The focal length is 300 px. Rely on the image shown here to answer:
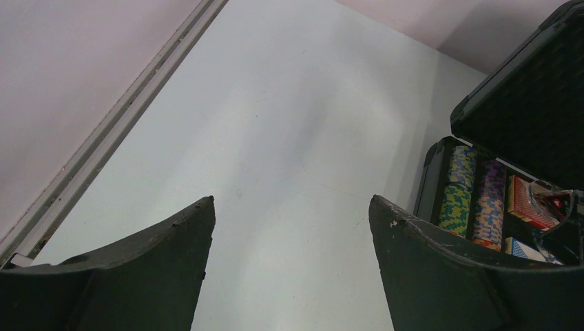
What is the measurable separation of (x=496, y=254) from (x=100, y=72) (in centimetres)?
46.0

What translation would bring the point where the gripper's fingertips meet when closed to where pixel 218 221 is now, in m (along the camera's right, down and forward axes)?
(-0.096, 0.053, 0.231)

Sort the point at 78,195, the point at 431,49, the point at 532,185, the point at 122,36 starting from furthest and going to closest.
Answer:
the point at 431,49 → the point at 532,185 → the point at 122,36 → the point at 78,195

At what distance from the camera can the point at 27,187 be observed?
1.126 ft

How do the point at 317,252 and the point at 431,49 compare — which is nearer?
the point at 317,252

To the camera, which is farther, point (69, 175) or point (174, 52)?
point (174, 52)

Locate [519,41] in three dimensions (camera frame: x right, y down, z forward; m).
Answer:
(0.439, -0.243, 0.570)

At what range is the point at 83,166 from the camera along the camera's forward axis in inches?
14.86

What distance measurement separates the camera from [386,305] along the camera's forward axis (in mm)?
389

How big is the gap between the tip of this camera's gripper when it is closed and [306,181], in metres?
0.283

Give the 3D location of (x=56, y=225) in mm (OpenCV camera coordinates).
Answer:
(-277, 70, 342)

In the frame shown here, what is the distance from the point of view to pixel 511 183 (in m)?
0.449

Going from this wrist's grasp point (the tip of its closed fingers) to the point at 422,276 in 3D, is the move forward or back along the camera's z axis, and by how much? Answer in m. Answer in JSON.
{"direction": "back", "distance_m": 0.062}

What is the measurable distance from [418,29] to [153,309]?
695 mm

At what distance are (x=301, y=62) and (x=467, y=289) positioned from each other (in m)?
0.498

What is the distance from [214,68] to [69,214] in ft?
0.926

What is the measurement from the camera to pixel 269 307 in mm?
355

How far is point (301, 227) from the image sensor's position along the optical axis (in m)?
0.403

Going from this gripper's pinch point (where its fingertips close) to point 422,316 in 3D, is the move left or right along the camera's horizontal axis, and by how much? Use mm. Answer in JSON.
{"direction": "right", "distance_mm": 40}

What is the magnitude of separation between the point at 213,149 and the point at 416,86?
1.297 ft

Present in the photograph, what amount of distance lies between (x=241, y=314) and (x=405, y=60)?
0.531m

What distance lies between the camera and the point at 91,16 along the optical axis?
34.2 centimetres

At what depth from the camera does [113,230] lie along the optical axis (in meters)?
0.348

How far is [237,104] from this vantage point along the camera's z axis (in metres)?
0.454

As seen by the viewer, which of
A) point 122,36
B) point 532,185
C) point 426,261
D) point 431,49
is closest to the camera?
point 426,261

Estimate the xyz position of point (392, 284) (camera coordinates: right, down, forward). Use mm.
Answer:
(38, 46, 114)

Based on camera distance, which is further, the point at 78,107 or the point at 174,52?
the point at 174,52
